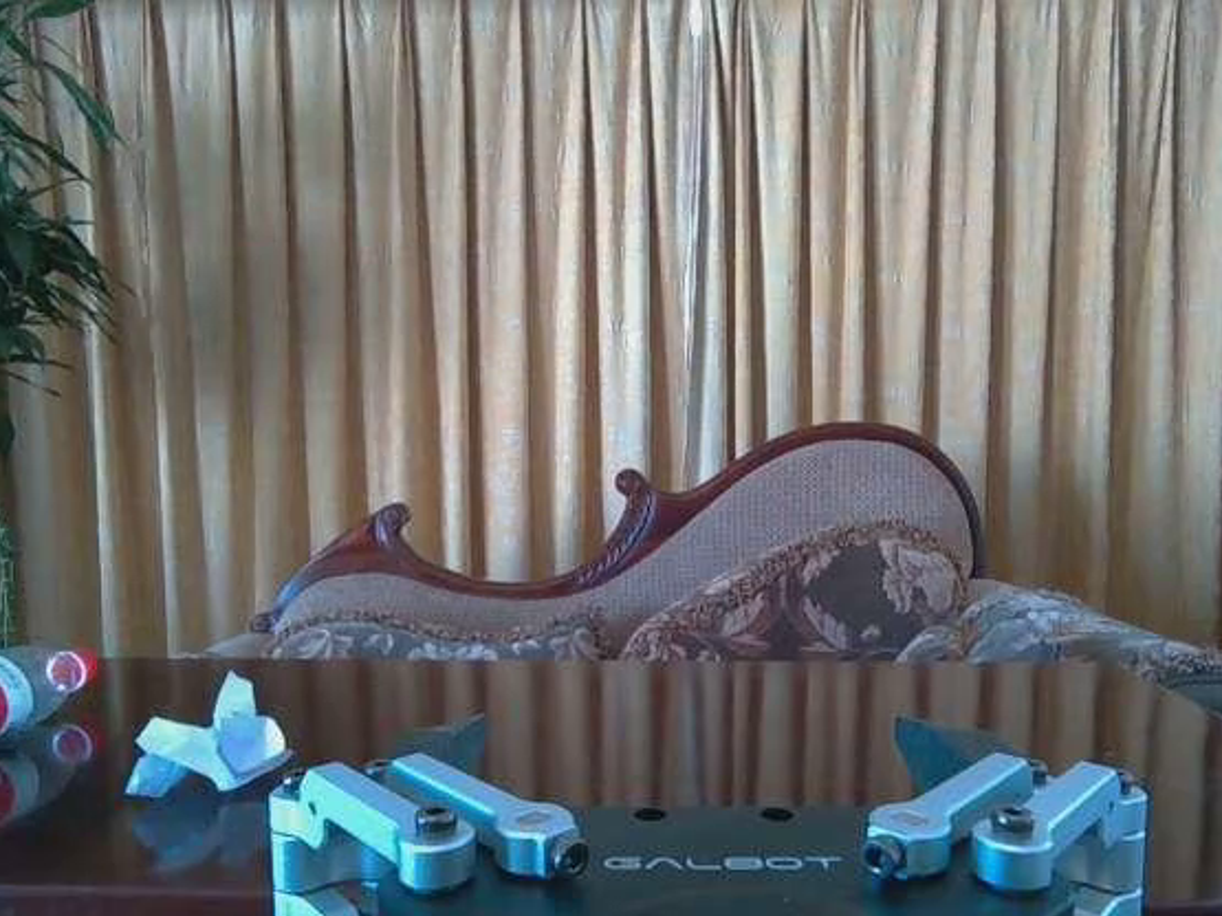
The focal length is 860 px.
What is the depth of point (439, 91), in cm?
244.3
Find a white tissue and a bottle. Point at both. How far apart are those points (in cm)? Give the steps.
White tissue: at (243, 747), depth ≈ 51.9 cm
Bottle: at (16, 688), depth ≈ 59.6 cm
Gap in the image plane ≈ 19.8 cm
Depth gap = 59.6 - 51.9 = 7.7 cm
Total distance = sqrt(gap in the image plane^2 + depth gap^2) = sqrt(19.8^2 + 7.7^2) = 21.2 cm
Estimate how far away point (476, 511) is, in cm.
254.9
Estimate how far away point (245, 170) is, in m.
2.469
